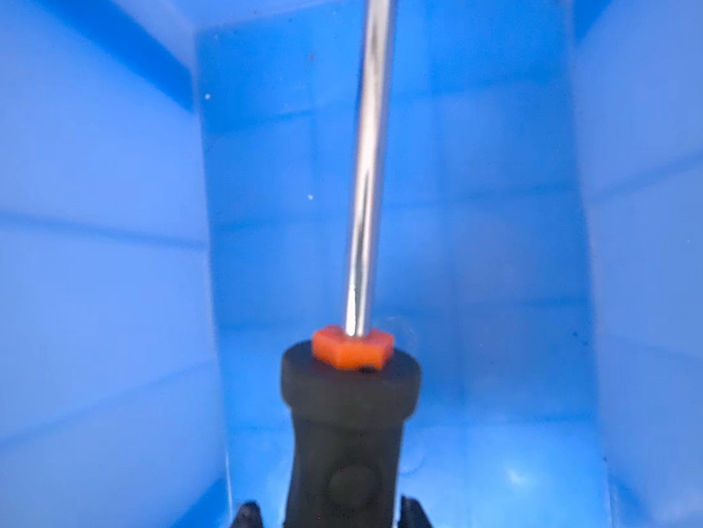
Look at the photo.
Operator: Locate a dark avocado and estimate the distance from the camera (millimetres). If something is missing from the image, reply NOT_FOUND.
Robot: NOT_FOUND
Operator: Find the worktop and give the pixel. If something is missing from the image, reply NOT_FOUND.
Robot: NOT_FOUND
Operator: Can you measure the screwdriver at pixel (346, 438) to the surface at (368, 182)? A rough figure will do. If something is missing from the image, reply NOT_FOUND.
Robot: 43 millimeters
